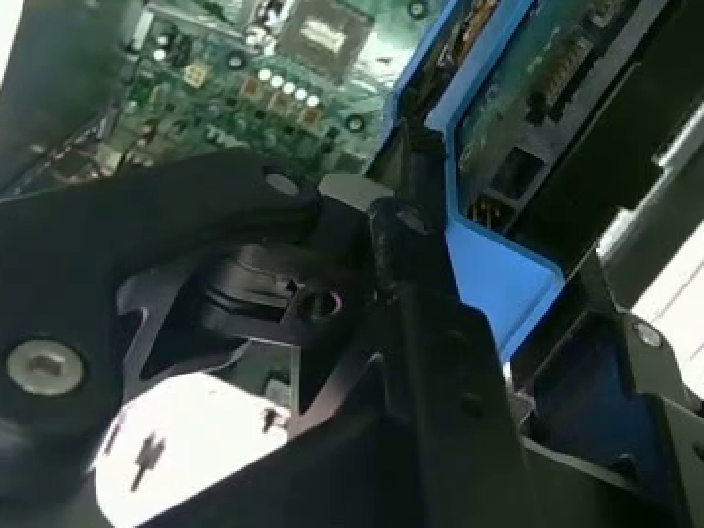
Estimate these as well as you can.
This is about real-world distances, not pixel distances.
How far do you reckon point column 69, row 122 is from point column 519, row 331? 0.353 metres or so.
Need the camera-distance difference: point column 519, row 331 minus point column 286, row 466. 0.048 metres more distance.
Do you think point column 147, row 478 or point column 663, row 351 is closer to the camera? Point column 663, row 351.
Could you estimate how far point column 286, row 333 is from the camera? Its depth is about 0.110 metres.
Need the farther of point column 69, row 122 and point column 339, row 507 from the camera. My answer is point column 69, row 122.
